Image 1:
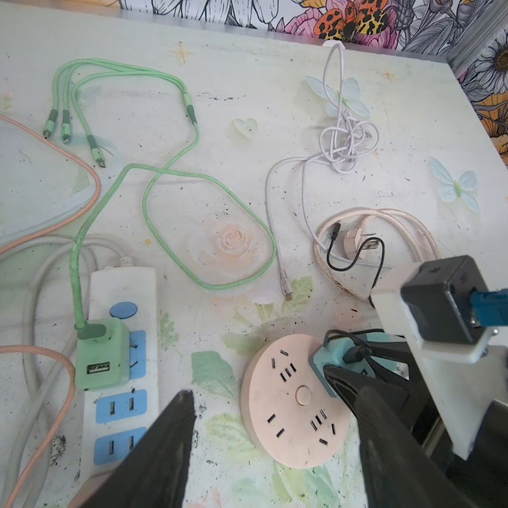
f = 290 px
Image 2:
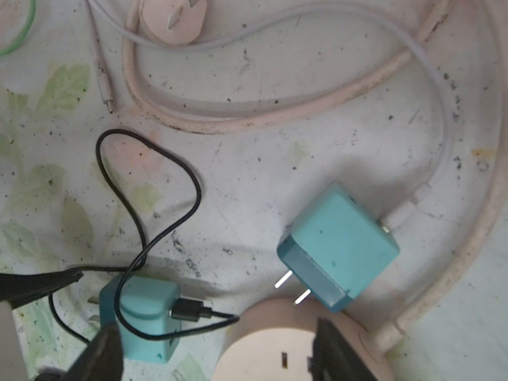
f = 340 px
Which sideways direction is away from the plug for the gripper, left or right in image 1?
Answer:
left
